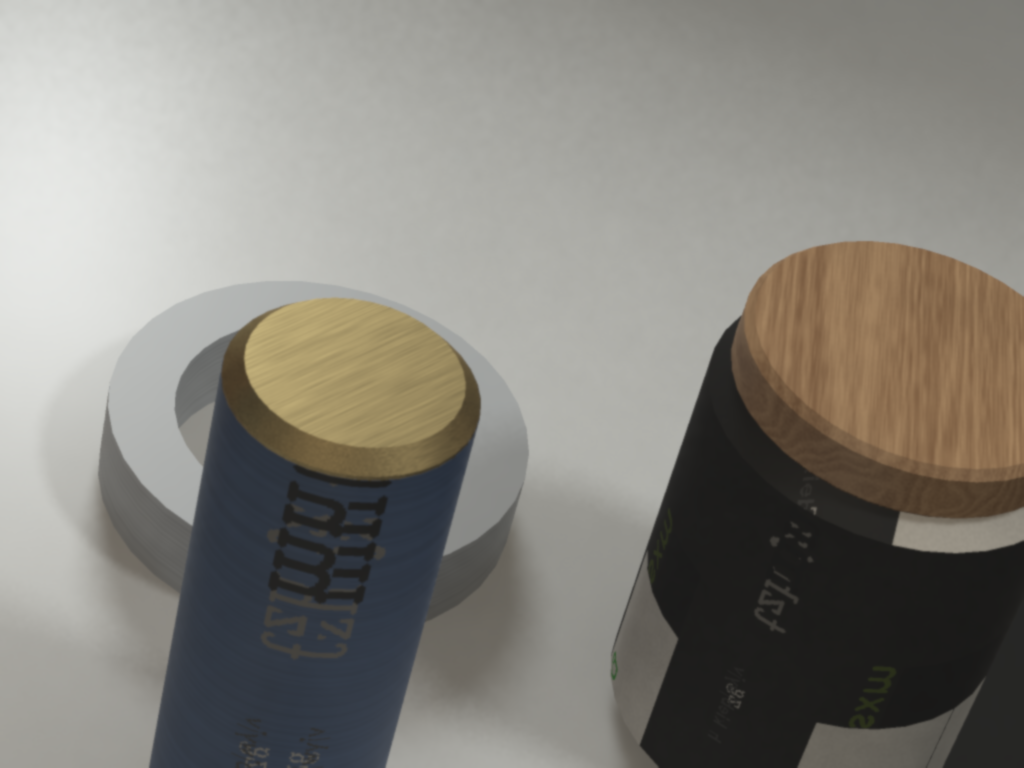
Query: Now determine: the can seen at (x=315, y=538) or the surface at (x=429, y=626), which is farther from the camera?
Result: Farther: the surface at (x=429, y=626)
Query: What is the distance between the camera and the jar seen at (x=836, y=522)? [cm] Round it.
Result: 57 centimetres from the camera.
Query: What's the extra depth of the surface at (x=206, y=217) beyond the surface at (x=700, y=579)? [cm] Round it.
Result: Close to 17 centimetres.
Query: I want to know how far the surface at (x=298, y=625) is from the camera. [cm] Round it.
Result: About 54 centimetres.
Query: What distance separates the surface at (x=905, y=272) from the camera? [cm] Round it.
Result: Around 61 centimetres.
